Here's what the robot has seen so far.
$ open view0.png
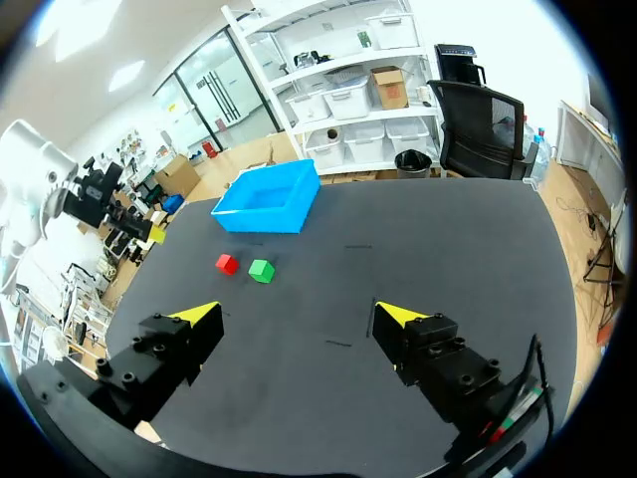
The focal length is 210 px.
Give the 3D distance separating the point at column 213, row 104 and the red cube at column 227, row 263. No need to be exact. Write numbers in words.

Four hundred four centimetres.

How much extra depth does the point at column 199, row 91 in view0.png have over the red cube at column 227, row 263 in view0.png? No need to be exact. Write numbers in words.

Two hundred fifty-three centimetres.

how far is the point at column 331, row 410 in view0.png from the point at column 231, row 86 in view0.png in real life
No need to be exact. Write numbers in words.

Four hundred six centimetres.

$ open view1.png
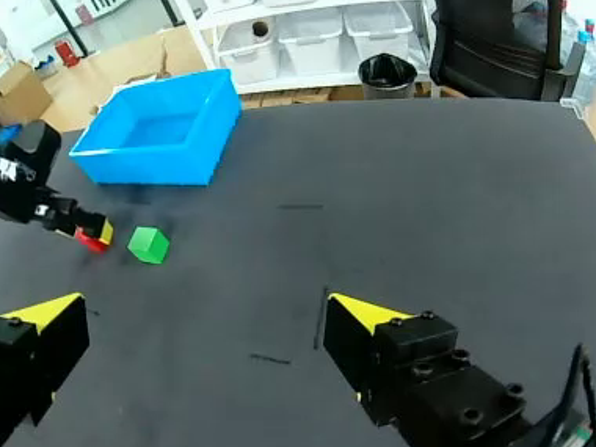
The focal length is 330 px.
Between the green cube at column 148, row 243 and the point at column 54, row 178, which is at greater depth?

The point at column 54, row 178.

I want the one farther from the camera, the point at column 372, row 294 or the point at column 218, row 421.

The point at column 372, row 294.

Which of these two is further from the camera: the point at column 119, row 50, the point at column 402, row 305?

The point at column 119, row 50.

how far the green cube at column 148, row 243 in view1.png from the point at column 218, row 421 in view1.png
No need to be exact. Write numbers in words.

Twenty centimetres.

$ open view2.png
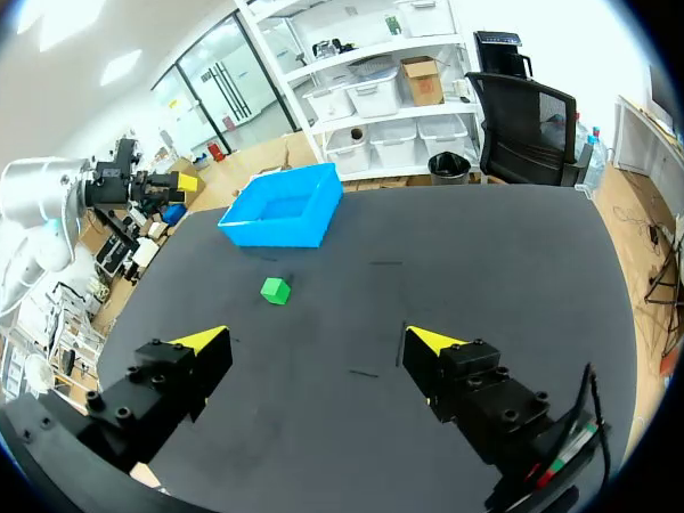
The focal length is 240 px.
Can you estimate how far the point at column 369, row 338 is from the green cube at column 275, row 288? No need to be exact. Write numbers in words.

Sixteen centimetres.

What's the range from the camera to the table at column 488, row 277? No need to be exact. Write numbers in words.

Twenty-seven centimetres.

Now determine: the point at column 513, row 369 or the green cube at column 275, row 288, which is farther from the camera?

The green cube at column 275, row 288.

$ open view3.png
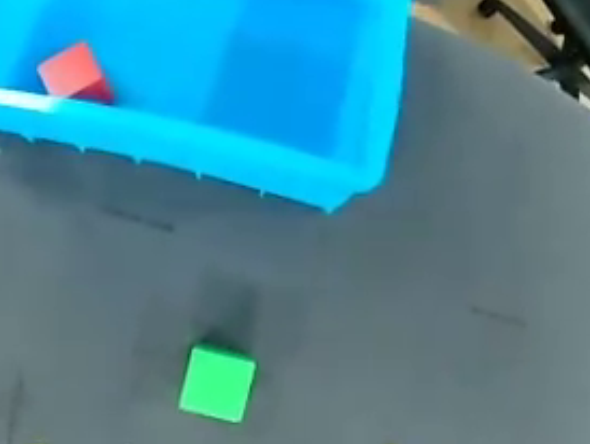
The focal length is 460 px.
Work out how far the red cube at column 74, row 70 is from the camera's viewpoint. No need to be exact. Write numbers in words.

Twenty-one centimetres.

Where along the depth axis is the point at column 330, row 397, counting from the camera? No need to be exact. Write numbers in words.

Twenty-three centimetres.

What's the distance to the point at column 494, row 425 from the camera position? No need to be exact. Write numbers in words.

Twenty-four centimetres.

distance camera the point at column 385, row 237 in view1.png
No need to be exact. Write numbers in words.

Thirty-one centimetres.

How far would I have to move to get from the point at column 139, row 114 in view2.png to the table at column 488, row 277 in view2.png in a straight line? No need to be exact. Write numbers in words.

Five hundred thirty centimetres.

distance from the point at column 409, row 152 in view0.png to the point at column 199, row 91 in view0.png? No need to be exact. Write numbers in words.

Three hundred eighty-five centimetres.

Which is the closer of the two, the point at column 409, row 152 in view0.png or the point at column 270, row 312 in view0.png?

The point at column 270, row 312 in view0.png.

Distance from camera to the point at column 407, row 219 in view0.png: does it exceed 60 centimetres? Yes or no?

No.

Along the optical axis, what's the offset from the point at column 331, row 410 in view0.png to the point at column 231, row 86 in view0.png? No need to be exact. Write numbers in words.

Two hundred sixty-six centimetres.

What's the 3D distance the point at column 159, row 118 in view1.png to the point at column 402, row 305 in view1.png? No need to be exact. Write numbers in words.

Forty-eight centimetres.

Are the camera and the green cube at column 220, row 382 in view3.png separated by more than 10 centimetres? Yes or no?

Yes.

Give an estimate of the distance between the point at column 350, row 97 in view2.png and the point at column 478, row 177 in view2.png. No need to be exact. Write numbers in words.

Ninety-seven centimetres.

